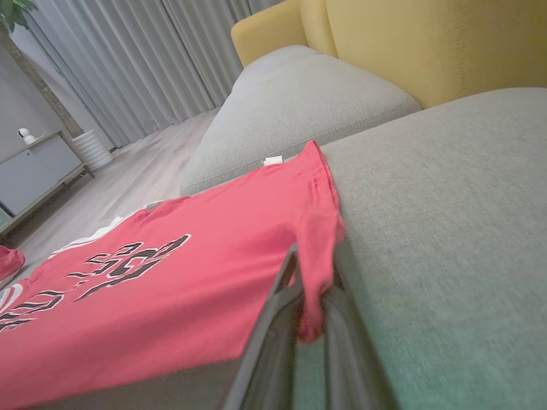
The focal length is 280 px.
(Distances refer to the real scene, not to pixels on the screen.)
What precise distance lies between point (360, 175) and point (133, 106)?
160.04 inches

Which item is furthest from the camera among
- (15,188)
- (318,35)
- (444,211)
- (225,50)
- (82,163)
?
(225,50)

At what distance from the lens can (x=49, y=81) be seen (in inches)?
134.43

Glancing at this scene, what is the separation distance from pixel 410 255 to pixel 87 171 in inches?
132.83

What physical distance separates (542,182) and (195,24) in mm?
3815

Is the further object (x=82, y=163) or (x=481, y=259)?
(x=82, y=163)

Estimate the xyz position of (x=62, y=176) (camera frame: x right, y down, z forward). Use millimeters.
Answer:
(-1795, -240, 2614)

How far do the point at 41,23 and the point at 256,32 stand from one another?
8.295ft

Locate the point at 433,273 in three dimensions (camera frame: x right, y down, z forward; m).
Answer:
(0.098, 0.042, 0.158)

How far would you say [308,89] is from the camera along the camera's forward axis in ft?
2.51

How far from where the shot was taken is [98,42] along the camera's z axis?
3398mm

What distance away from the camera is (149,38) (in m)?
3.37

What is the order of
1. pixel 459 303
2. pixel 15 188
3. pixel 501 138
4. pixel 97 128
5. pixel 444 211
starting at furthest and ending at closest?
pixel 97 128, pixel 15 188, pixel 501 138, pixel 444 211, pixel 459 303

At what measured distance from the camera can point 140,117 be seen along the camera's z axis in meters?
3.80

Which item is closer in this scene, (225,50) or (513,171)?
(513,171)

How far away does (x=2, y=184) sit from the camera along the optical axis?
2.08m

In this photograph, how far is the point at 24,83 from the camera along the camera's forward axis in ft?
9.76

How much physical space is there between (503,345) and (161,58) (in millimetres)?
4017

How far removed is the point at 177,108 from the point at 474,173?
3946 mm

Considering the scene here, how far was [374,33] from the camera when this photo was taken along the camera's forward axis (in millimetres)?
753

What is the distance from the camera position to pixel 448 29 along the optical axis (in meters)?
0.44

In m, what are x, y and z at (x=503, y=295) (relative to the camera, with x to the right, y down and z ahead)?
(0.123, 0.048, 0.132)

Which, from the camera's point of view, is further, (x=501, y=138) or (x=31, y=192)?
(x=31, y=192)
